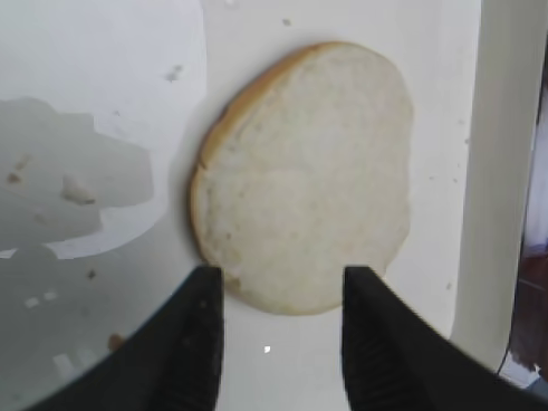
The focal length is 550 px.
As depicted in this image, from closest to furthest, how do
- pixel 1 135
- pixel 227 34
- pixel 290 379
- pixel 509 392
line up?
1. pixel 509 392
2. pixel 1 135
3. pixel 227 34
4. pixel 290 379

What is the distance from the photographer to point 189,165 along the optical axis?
0.155m

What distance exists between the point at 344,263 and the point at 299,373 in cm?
5.0

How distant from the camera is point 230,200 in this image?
0.523 feet

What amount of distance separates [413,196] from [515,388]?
15.3cm

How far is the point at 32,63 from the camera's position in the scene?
124 millimetres

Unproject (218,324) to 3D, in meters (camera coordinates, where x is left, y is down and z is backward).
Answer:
(0.011, 0.024, -0.112)

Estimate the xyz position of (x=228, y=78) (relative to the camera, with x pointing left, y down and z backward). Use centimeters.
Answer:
(1.3, -3.6, -15.4)

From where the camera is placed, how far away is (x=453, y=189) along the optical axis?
236 mm

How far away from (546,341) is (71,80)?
23.3 centimetres

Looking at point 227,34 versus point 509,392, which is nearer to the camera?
point 509,392

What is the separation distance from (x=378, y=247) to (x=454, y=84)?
75 mm

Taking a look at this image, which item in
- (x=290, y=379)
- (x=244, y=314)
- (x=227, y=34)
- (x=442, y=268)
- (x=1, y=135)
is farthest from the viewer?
(x=442, y=268)

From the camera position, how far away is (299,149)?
16.4 cm

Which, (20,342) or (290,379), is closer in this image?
(20,342)

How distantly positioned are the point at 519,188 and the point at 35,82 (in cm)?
18.9

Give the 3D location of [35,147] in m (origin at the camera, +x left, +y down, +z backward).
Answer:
(0.056, -0.014, -0.130)

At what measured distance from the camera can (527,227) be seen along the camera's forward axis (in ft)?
0.771

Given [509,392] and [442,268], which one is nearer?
[509,392]

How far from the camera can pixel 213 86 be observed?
0.152m

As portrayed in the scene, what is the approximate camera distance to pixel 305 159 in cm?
16.7

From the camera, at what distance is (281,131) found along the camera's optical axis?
160 millimetres

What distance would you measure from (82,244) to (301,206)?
0.216ft
